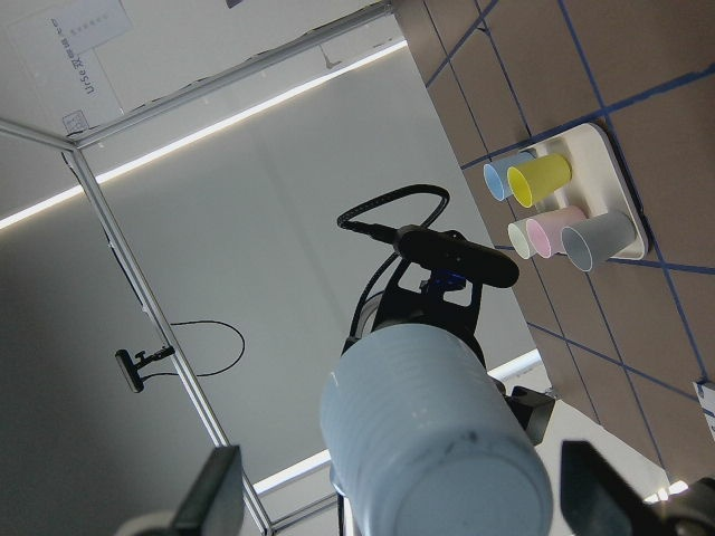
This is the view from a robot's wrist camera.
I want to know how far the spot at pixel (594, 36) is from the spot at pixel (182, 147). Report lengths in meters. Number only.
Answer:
2.130
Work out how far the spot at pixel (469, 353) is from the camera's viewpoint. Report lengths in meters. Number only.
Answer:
0.231
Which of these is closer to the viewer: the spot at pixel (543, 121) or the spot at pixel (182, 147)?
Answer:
spot at pixel (543, 121)
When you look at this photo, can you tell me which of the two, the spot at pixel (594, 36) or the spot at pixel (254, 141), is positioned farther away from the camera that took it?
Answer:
spot at pixel (254, 141)
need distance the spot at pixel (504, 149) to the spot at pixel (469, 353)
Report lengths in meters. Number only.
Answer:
0.941
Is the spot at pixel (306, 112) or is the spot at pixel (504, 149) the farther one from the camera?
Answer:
spot at pixel (306, 112)
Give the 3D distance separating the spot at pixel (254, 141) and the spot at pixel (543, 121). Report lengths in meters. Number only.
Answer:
1.811
